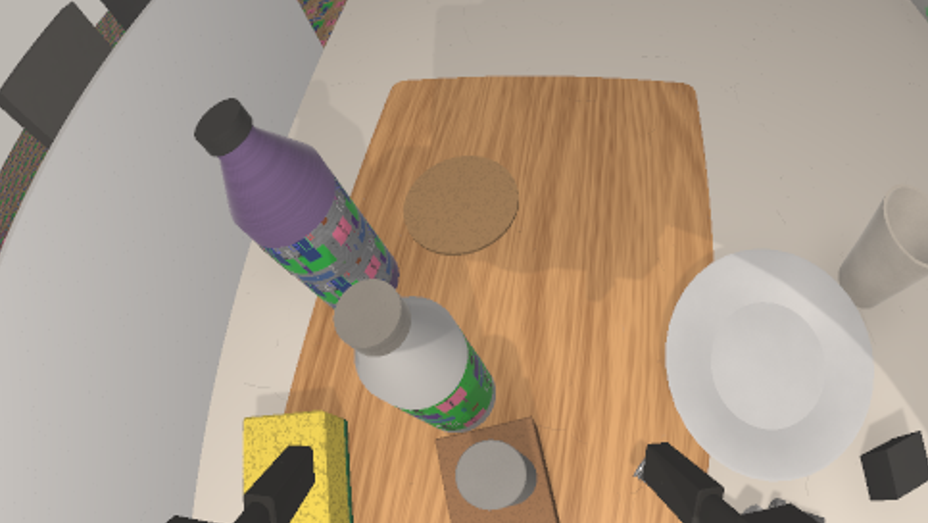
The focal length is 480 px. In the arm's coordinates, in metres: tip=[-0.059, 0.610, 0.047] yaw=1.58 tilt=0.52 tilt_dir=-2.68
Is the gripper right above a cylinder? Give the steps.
Cylinder: pixel (494, 475)
Where the gripper would land: (509, 477)
Offset right in the picture ~ -0.006 m
Offset up in the picture ~ 0.001 m
Picture right, in the arm's axes = (cos(yaw), sin(yaw)) = (cos(1.58), sin(1.58)) = (-0.009, 1.000)
Picture up, in the arm's axes = (-sin(yaw), cos(yaw)) = (-1.000, -0.009)
Move = offset right * picture right + offset up * picture up = -0.006 * (-0.009, 1.000) + 0.001 * (-1.000, -0.009) = (-0.001, -0.006) m
New position = tip + move = (-0.059, 0.610) + (-0.001, -0.006) = (-0.060, 0.604) m
Length of the move = sqrt((-0.001)**2 + (-0.006)**2) = 0.006 m
Lined up (within 0.02 m)? 0.006 < 0.02, so yes
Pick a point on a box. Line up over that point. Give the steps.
Box: pixel (508, 520)
Where the gripper would land: (509, 477)
Offset right in the picture ~ -0.009 m
Offset up in the picture ~ -0.022 m
Picture right, in the arm's axes = (cos(yaw), sin(yaw)) = (cos(1.58), sin(1.58)) = (-0.009, 1.000)
Picture up, in the arm's axes = (-sin(yaw), cos(yaw)) = (-1.000, -0.009)
Move = offset right * picture right + offset up * picture up = -0.009 * (-0.009, 1.000) + (-0.022) * (-1.000, -0.009) = (0.022, -0.009) m
New position = tip + move = (-0.059, 0.610) + (0.022, -0.009) = (-0.037, 0.601) m
Length of the move = sqrt(0.022**2 + (-0.009)**2) = 0.024 m
Lined up before the move (within 0.02 m)? 0.024 >= 0.02, so no
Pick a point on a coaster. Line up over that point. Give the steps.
Coaster: pixel (462, 204)
Where the gripper would land: (509, 477)
Offset right in the picture ~ -0.046 m
Offset up in the picture ~ 0.221 m
Picture right, in the arm's axes = (cos(yaw), sin(yaw)) = (cos(1.58), sin(1.58)) = (-0.009, 1.000)
Picture up, in the arm's axes = (-sin(yaw), cos(yaw)) = (-1.000, -0.009)
Move = offset right * picture right + offset up * picture up = -0.046 * (-0.009, 1.000) + 0.221 * (-1.000, -0.009) = (-0.221, -0.048) m
New position = tip + move = (-0.059, 0.610) + (-0.221, -0.048) = (-0.280, 0.562) m
Length of the move = sqrt((-0.221)**2 + (-0.048)**2) = 0.226 m
Lined up before the move (within 0.02 m)? 0.226 >= 0.02, so no
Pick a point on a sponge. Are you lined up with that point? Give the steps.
Sponge: pixel (327, 502)
Where the gripper would land: (509, 477)
Offset right in the picture ~ -0.129 m
Offset up in the picture ~ -0.016 m
Picture right, in the arm's axes = (cos(yaw), sin(yaw)) = (cos(1.58), sin(1.58)) = (-0.009, 1.000)
Picture up, in the arm's axes = (-sin(yaw), cos(yaw)) = (-1.000, -0.009)
Move = offset right * picture right + offset up * picture up = -0.129 * (-0.009, 1.000) + (-0.016) * (-1.000, -0.009) = (0.017, -0.129) m
New position = tip + move = (-0.059, 0.610) + (0.017, -0.129) = (-0.042, 0.481) m
Length of the move = sqrt(0.017**2 + (-0.129)**2) = 0.130 m
Lined up (within 0.02 m)? 0.130 >= 0.02, so no
